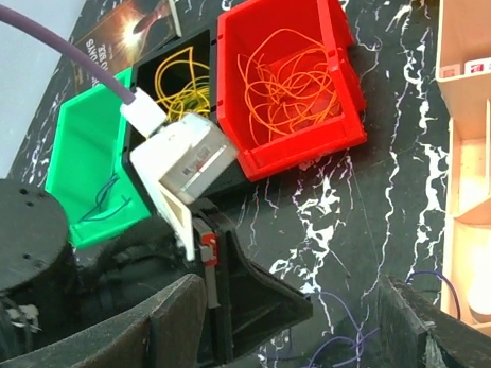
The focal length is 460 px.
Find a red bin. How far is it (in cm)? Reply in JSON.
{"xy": [275, 30], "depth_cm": 48.5}
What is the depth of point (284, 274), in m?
0.420
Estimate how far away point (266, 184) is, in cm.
47.0
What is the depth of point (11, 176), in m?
0.735
